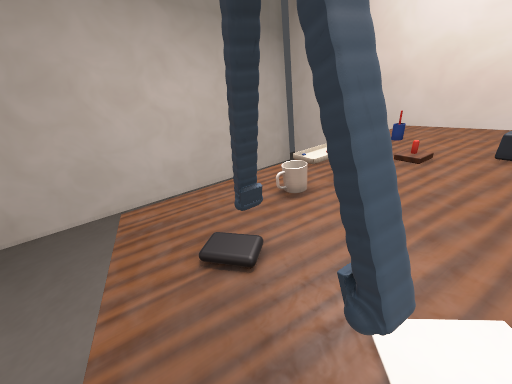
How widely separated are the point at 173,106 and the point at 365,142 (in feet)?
8.864

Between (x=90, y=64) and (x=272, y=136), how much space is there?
2.303 meters

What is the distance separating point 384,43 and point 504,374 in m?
2.186

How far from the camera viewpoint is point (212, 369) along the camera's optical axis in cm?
26.6

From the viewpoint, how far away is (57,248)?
6.364 feet

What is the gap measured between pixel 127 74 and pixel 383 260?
9.050 feet

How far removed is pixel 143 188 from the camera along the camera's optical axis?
8.247 ft

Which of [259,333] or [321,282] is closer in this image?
[259,333]

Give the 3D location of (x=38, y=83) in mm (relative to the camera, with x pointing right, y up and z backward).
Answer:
(-2018, 1006, -1801)

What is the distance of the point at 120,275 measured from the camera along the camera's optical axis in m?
0.448

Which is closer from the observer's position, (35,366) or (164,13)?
(35,366)

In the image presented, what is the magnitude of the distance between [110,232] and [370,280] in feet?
8.442

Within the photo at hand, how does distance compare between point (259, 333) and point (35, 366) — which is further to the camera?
point (35, 366)

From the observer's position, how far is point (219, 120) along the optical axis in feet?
8.803

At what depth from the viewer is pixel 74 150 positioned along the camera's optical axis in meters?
2.074

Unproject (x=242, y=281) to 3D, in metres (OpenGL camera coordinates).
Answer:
(-0.027, -0.179, -0.388)

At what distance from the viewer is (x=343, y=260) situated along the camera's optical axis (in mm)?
401

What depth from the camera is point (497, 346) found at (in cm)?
24.4

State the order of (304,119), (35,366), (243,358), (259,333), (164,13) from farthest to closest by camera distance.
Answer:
(304,119)
(164,13)
(35,366)
(259,333)
(243,358)

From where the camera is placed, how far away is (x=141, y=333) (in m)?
0.323

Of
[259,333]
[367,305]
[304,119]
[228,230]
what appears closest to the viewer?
[367,305]

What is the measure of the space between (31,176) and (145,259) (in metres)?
2.535

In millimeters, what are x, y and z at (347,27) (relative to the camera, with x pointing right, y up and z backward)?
(45, 82, -96)
